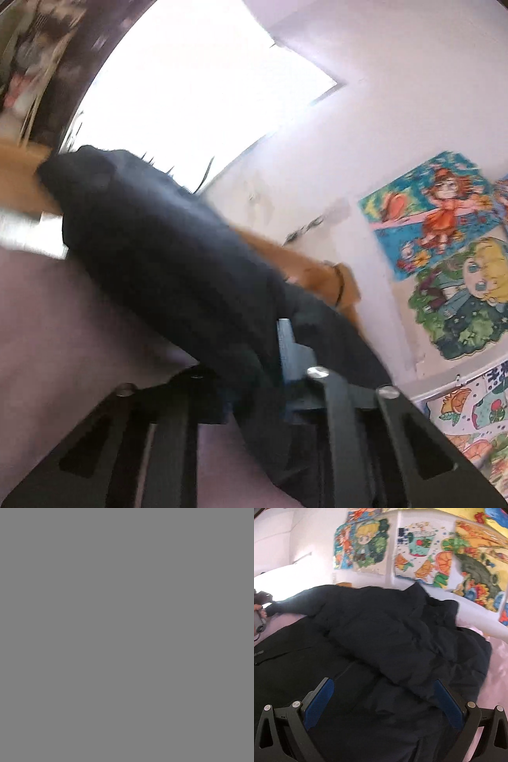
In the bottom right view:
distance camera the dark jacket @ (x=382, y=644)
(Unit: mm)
220 mm

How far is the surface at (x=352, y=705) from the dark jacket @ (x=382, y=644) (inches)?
4.7 in

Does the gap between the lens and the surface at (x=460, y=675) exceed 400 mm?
no

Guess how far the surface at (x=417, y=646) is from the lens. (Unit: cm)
22.4 cm

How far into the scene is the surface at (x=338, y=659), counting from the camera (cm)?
23.7 cm

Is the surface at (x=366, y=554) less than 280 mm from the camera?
no

